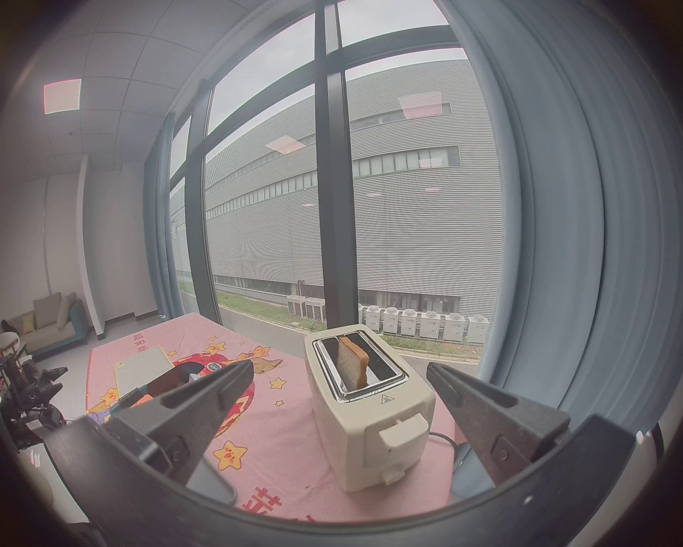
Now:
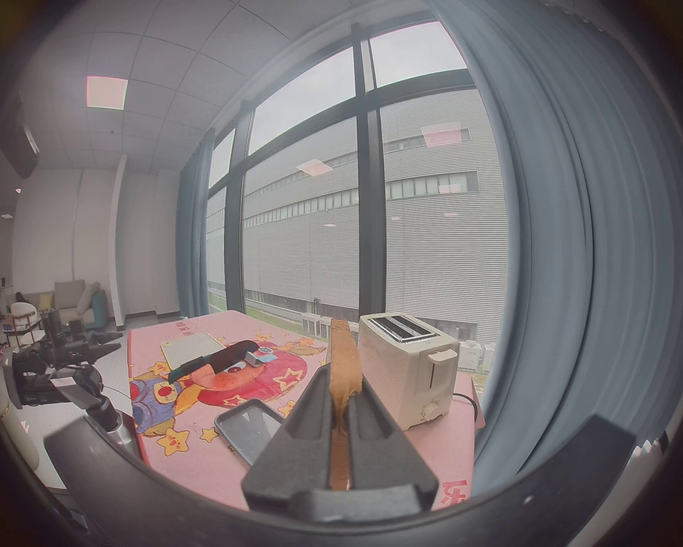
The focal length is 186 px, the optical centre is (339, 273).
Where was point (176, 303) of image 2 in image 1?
[153, 302]
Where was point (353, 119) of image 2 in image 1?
[312, 86]
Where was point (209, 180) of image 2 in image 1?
[170, 170]
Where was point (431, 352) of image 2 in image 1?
[386, 425]
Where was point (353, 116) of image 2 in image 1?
[311, 83]
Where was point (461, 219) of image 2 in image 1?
[443, 196]
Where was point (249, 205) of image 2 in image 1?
[210, 192]
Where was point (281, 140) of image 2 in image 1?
[237, 117]
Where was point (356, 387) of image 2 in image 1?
moved
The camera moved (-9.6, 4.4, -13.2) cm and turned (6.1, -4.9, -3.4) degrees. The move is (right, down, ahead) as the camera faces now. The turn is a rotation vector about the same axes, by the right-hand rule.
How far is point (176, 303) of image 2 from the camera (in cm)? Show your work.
Match in image 1: (153, 302)
Lens distortion: too large to triangulate
Depth: about 274.7 cm
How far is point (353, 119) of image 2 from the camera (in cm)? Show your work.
Match in image 1: (312, 86)
Lens distortion: too large to triangulate
Depth: about 95.2 cm
